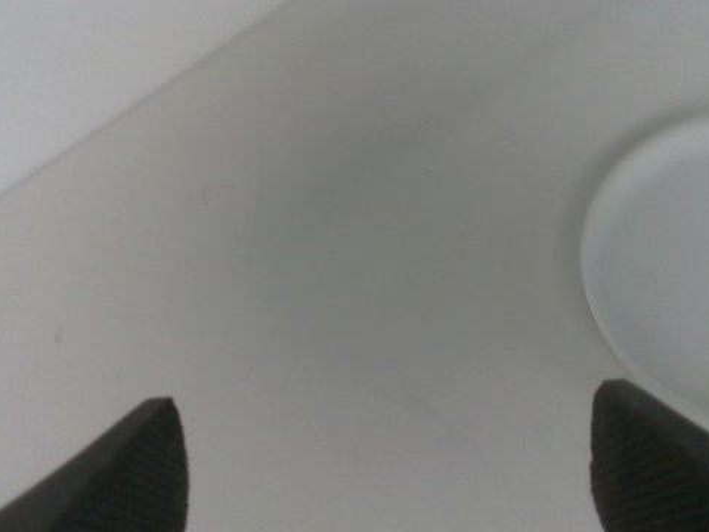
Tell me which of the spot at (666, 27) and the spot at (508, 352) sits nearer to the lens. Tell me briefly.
the spot at (508, 352)

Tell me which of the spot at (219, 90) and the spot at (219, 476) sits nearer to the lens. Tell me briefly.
the spot at (219, 476)

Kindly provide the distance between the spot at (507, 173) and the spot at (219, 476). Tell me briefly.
That's roughly 10.8 inches.

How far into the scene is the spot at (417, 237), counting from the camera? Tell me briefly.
Approximately 17.9 inches.

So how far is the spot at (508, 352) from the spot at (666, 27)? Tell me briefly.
Around 10.6 inches.

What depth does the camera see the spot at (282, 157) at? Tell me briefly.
20.4 inches from the camera.

